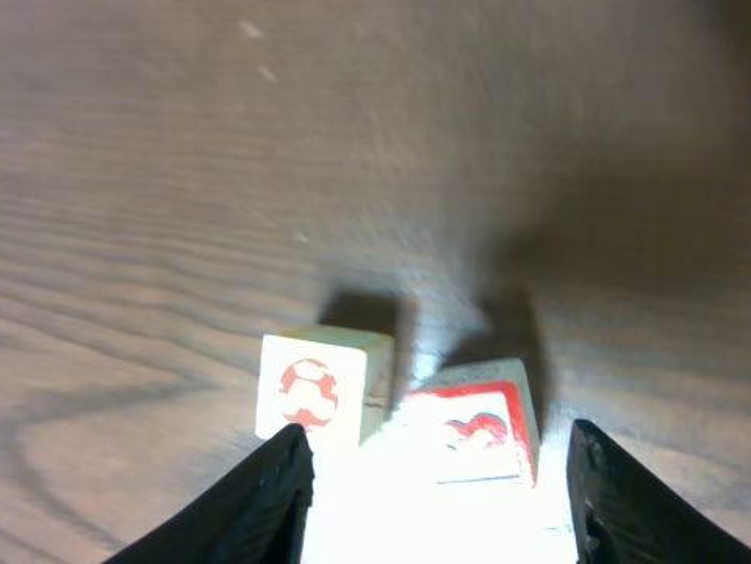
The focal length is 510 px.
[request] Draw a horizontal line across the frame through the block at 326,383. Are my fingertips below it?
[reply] yes
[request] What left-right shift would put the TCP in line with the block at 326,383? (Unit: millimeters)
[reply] left 29
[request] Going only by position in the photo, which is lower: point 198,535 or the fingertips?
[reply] point 198,535
